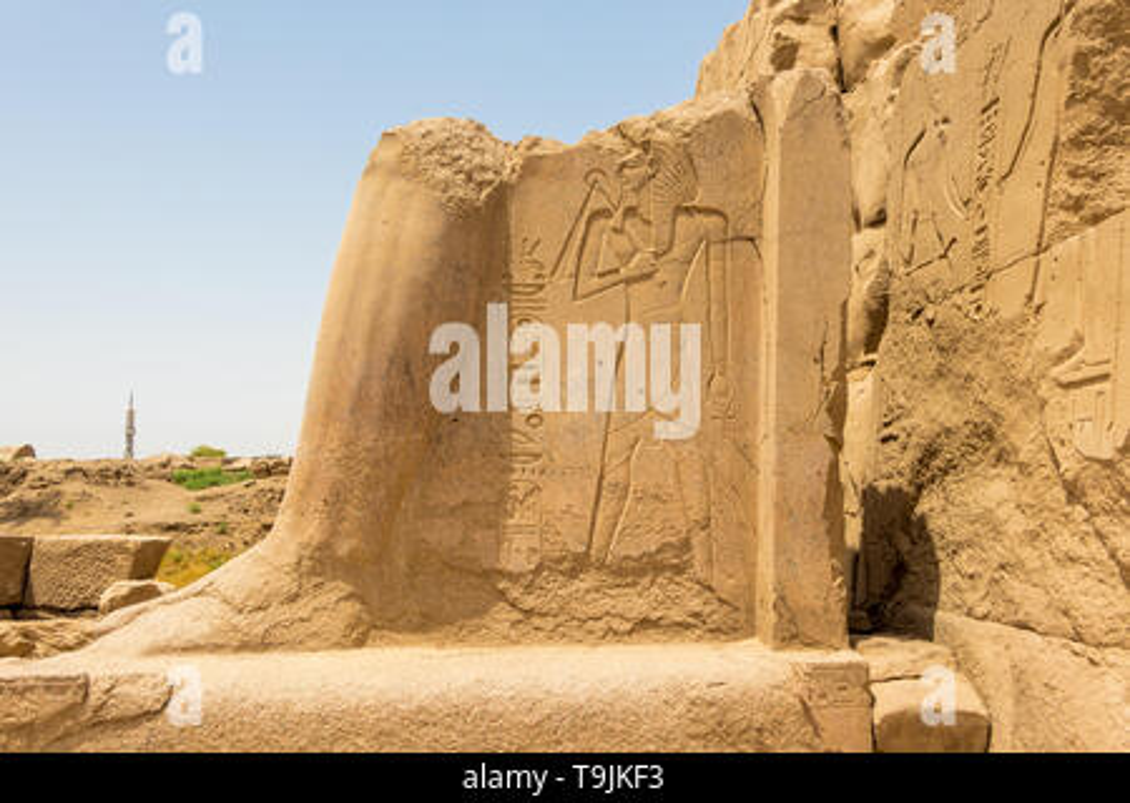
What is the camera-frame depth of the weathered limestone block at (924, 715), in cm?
325.6
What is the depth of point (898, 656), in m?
3.46
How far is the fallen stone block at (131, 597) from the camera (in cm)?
425.8
